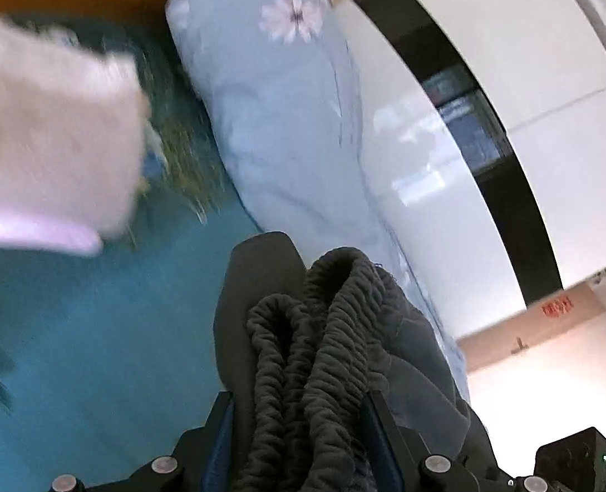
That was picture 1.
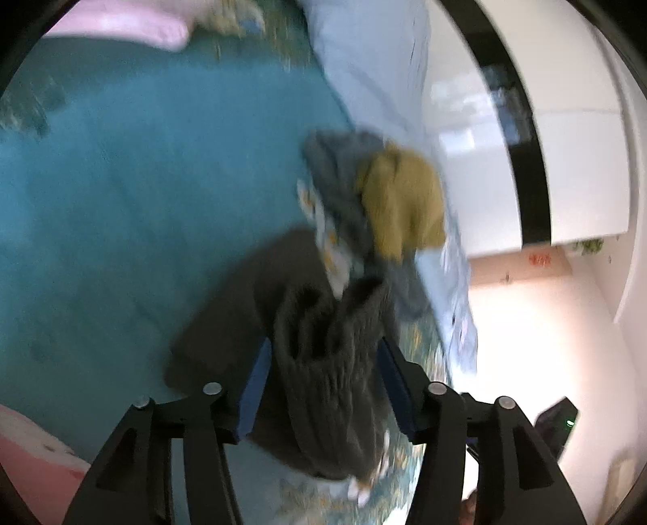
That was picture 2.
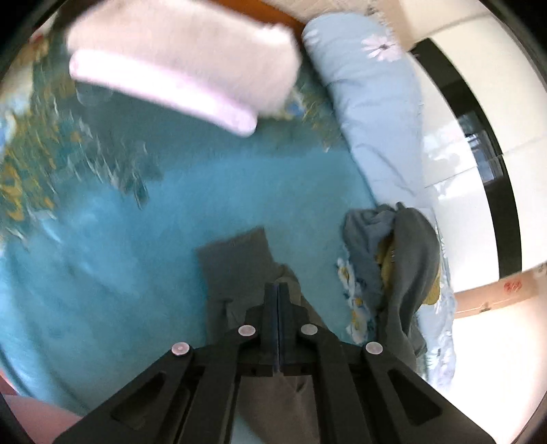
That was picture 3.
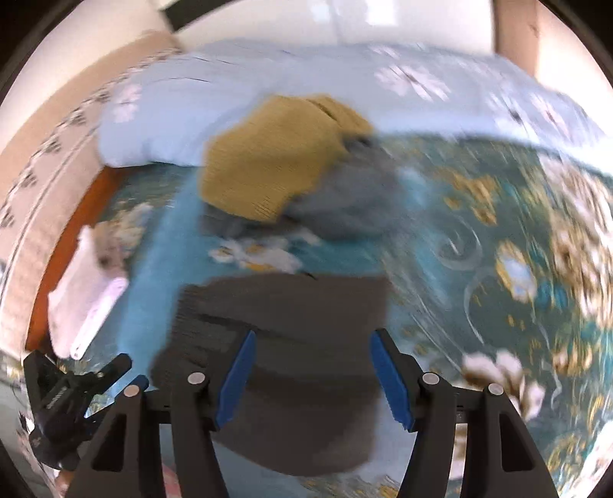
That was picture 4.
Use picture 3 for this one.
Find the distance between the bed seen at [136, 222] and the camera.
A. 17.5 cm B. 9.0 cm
A
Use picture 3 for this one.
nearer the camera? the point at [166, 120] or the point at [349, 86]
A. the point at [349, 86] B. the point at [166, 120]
B
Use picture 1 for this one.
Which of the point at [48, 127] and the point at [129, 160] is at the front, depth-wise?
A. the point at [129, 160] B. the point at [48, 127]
B
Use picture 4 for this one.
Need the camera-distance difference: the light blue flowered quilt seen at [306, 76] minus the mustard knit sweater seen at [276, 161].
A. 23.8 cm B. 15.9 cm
A
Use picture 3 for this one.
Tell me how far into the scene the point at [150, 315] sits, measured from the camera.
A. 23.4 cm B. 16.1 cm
B
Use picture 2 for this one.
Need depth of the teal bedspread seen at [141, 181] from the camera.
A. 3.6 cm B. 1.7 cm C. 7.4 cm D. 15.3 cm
D
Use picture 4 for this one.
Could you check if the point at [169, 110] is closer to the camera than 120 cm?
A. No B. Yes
B
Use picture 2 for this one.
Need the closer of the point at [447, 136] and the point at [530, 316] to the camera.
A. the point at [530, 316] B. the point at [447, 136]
B
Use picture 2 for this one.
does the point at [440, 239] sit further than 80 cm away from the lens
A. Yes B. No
B
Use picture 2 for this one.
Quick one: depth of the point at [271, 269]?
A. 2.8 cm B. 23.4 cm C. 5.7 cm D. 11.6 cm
B
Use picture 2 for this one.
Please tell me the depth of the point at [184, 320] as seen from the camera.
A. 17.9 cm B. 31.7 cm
A
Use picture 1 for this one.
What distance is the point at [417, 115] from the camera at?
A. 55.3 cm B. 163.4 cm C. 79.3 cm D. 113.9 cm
B
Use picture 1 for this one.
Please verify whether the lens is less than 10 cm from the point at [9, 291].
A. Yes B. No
B
